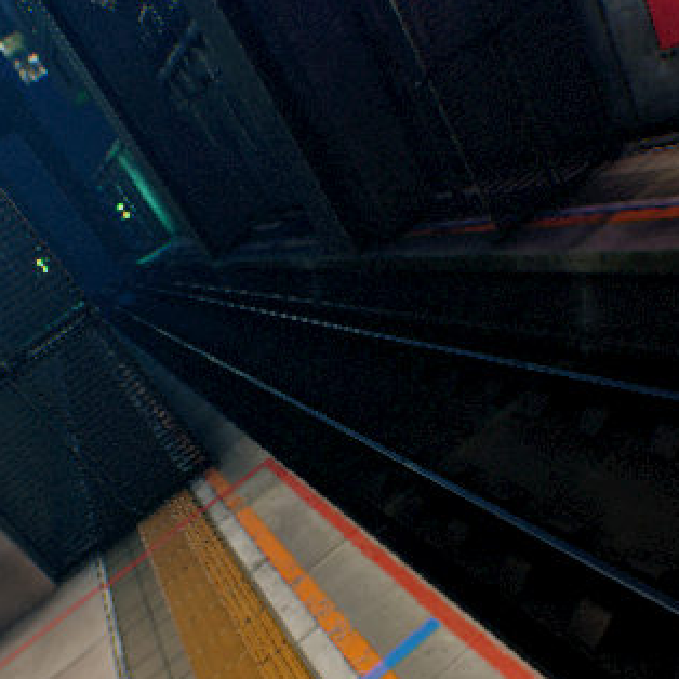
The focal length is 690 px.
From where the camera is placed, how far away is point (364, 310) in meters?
15.3

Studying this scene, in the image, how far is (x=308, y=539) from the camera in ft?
20.9

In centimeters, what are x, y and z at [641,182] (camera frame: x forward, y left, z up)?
(978, -405, 200)

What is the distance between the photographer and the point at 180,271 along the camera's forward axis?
35879mm

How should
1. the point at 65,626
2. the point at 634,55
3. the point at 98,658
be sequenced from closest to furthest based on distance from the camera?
the point at 98,658, the point at 65,626, the point at 634,55

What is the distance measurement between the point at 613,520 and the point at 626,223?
413cm

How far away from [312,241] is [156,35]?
53.6ft

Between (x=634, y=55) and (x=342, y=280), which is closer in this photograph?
(x=634, y=55)

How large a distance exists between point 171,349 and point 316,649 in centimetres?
1952

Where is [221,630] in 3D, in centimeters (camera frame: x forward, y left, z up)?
(578, 105, -259)

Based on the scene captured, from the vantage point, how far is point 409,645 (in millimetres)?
4474

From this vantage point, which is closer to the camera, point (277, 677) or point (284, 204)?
point (277, 677)

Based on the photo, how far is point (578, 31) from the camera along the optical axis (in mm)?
10879

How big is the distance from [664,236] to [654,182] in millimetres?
1863

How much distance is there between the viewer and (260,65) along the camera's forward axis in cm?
1408

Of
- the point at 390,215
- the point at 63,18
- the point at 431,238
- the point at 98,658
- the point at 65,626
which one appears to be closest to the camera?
the point at 98,658

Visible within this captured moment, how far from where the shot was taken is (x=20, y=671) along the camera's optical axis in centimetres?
706

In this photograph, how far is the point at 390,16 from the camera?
47.4 feet

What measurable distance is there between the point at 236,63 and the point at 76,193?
5136cm

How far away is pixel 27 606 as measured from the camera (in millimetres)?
8275

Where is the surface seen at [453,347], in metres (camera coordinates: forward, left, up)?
(11.30, -1.84, -0.20)

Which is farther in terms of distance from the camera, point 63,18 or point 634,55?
point 63,18

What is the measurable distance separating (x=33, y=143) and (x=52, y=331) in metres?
57.9
